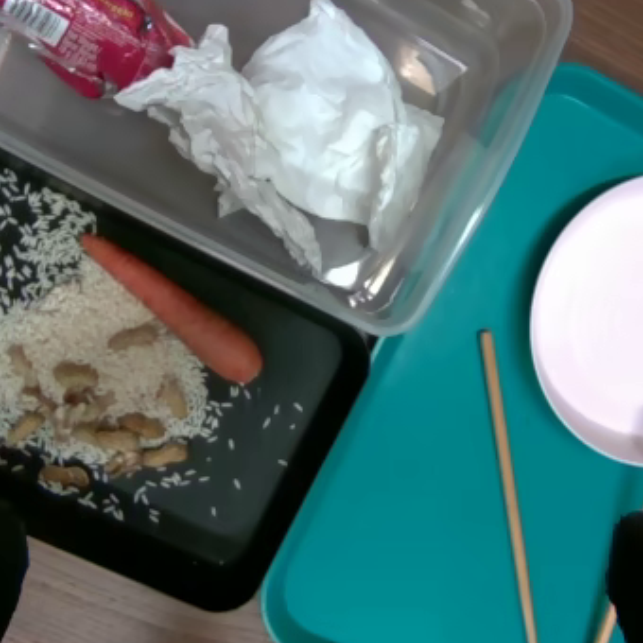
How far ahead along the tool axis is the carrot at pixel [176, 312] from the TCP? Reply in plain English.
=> Looking down the gripper's axis, the fingertips are behind the carrot at pixel [176, 312] by 24.9 centimeters.
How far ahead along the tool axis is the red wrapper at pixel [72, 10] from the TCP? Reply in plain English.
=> Looking down the gripper's axis, the fingertips are behind the red wrapper at pixel [72, 10] by 30.2 centimeters.
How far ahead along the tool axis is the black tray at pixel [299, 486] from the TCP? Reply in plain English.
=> Looking down the gripper's axis, the fingertips are behind the black tray at pixel [299, 486] by 22.5 centimeters.
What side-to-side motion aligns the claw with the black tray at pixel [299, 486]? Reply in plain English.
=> Relative to the jaws, the side-to-side position of the black tray at pixel [299, 486] is 1.2 centimeters to the left.
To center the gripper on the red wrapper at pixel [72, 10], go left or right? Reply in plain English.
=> With respect to the fingers, the red wrapper at pixel [72, 10] is located on the left.
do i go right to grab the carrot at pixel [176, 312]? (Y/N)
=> N
